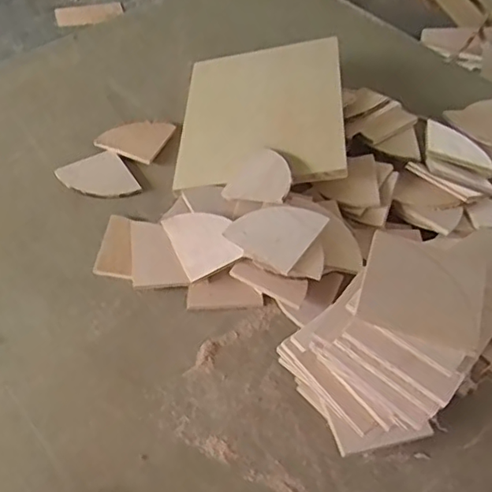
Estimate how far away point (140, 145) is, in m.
0.923
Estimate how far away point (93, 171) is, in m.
0.870
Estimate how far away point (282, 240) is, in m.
0.720
